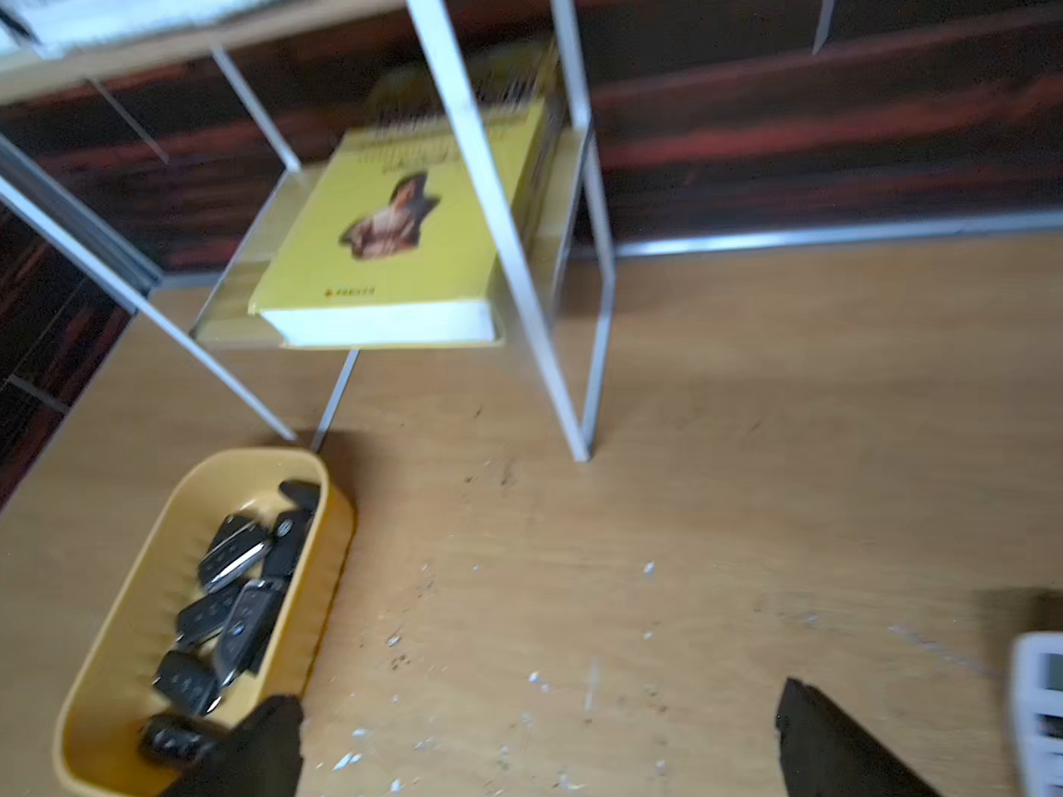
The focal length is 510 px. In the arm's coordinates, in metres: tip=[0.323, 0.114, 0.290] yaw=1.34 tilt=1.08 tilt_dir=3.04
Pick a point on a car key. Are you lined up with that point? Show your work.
Car key: pixel (241, 548)
Where the gripper would land if lowered straight down: (634, 777)
Error right in the image ≈ -0.328 m
Error up in the image ≈ 0.159 m
Image right, in the arm's axes = (cos(yaw), sin(yaw)) = (cos(1.34), sin(1.34)) = (0.229, 0.973)
Image up, in the arm's axes = (-sin(yaw), cos(yaw)) = (-0.973, 0.229)
Move = error right × image right + error up × image up = -0.328 × (0.229, 0.973) + 0.159 × (-0.973, 0.229) = (-0.230, -0.283) m
New position = tip + move = (0.323, 0.114) + (-0.230, -0.283) = (0.093, -0.169) m
Length of the move = √((-0.230)² + (-0.283)²) = 0.365 m
Lined up (within 0.02 m)? 0.365 ≥ 0.02, so no
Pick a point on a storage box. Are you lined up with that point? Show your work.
Storage box: pixel (105, 771)
Where the gripper would land if lowered straight down: (634, 777)
Error right in the image ≈ -0.367 m
Error up in the image ≈ 0.001 m
Image right, in the arm's axes = (cos(yaw), sin(yaw)) = (cos(1.34), sin(1.34)) = (0.229, 0.973)
Image up, in the arm's axes = (-sin(yaw), cos(yaw)) = (-0.973, 0.229)
Move = error right × image right + error up × image up = -0.367 × (0.229, 0.973) + 0.001 × (-0.973, 0.229) = (-0.085, -0.357) m
New position = tip + move = (0.323, 0.114) + (-0.085, -0.357) = (0.238, -0.243) m
Length of the move = √((-0.085)² + (-0.357)²) = 0.367 m
Lined up (within 0.02 m)? 0.367 ≥ 0.02, so no
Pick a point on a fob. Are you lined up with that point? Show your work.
Fob: pixel (185, 683)
Where the gripper would land if lowered straight down: (634, 777)
Error right in the image ≈ -0.354 m
Error up in the image ≈ 0.059 m
Image right, in the arm's axes = (cos(yaw), sin(yaw)) = (cos(1.34), sin(1.34)) = (0.229, 0.973)
Image up, in the arm's axes = (-sin(yaw), cos(yaw)) = (-0.973, 0.229)
Move = error right × image right + error up × image up = -0.354 × (0.229, 0.973) + 0.059 × (-0.973, 0.229) = (-0.138, -0.331) m
New position = tip + move = (0.323, 0.114) + (-0.138, -0.331) = (0.185, -0.217) m
Length of the move = √((-0.138)² + (-0.331)²) = 0.359 m
Lined up (within 0.02 m)? 0.359 ≥ 0.02, so no
